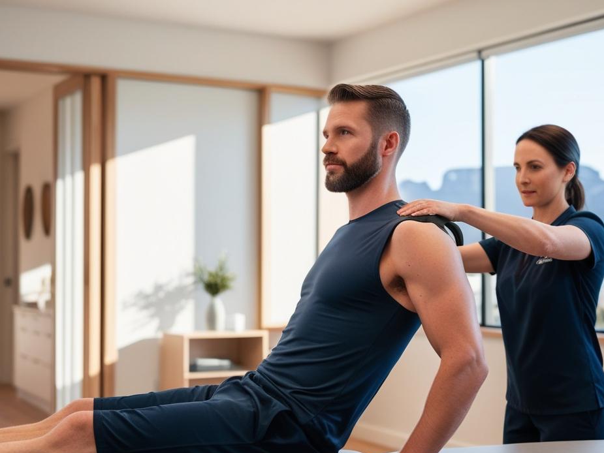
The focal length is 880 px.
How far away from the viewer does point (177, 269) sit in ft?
16.9

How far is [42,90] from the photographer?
6843 mm

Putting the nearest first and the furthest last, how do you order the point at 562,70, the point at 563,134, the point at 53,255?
the point at 563,134 < the point at 562,70 < the point at 53,255

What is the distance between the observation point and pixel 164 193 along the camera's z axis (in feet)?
16.9

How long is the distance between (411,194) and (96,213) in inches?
71.2

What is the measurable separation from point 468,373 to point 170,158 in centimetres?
384

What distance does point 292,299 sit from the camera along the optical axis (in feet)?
17.9

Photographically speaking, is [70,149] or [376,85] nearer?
[376,85]

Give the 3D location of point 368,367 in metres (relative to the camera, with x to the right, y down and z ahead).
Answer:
(0.13, 0.27, 1.68)

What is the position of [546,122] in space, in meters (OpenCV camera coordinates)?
(1.19, -0.51, 4.27)

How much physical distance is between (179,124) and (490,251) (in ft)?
10.4

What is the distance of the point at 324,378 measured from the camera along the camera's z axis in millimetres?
1673

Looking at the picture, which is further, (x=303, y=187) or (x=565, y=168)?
(x=303, y=187)

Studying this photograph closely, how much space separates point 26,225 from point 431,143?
12.5 feet

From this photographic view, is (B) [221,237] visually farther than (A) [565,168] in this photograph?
Yes

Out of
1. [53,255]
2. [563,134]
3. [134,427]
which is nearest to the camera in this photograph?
[134,427]

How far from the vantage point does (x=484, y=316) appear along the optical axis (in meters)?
4.54

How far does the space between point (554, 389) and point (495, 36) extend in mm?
2674

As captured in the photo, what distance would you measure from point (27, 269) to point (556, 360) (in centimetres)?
600

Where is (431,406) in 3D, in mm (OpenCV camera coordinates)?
(233, 325, 1572)

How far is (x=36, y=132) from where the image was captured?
702 centimetres

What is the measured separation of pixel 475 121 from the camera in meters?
4.65

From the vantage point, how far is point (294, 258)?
17.9ft
